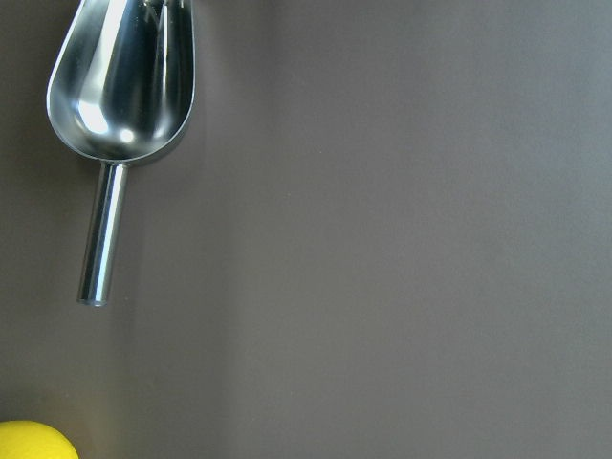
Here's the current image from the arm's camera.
Looking through the camera, pixel (12,268) is about 13.3 inches away.
The camera sees pixel (395,261) at a depth of 13.3 inches.
Looking through the camera, pixel (108,251) is about 11.3 inches away.
The camera sees pixel (9,121) at a depth of 13.1 inches.
